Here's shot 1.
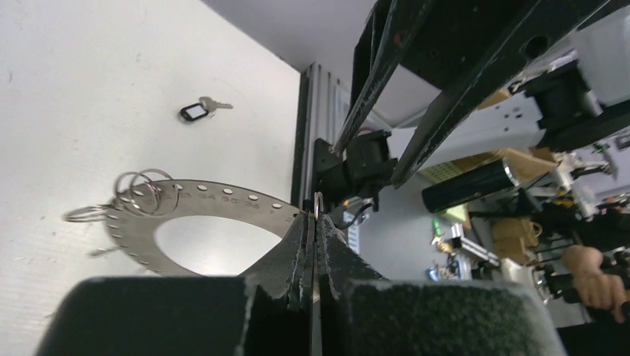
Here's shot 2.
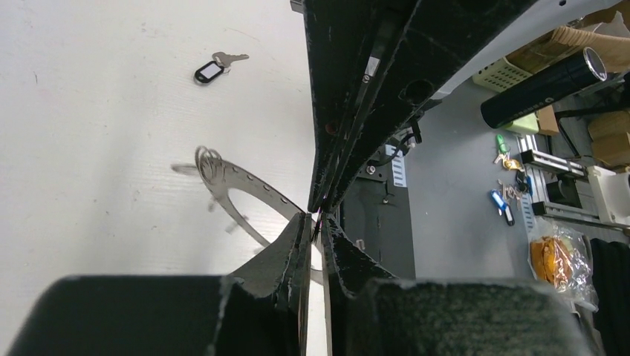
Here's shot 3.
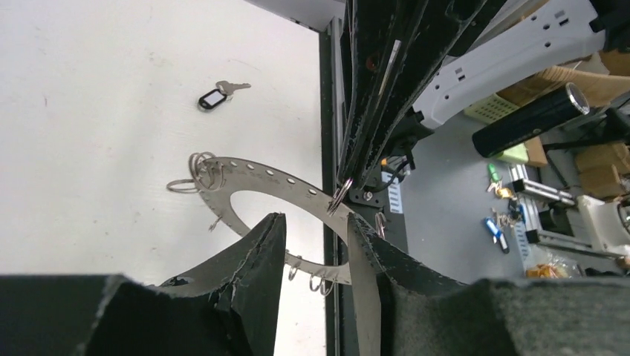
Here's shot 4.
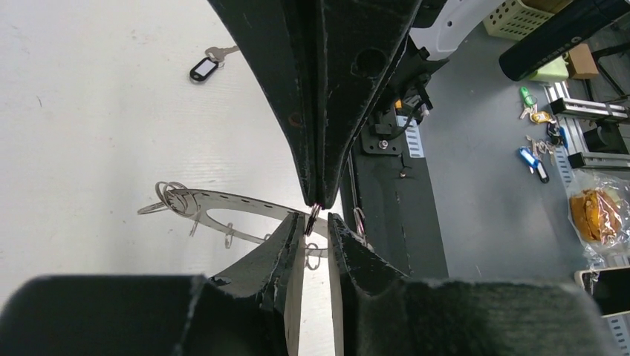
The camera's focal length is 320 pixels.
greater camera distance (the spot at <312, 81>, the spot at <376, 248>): the spot at <376, 248>
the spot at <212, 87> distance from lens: 16.7 inches
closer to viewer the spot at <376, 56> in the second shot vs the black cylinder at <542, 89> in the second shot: the spot at <376, 56> in the second shot
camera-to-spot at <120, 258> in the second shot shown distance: 12.8 inches
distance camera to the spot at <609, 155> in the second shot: 127.0 inches
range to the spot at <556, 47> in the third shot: 13.3 inches
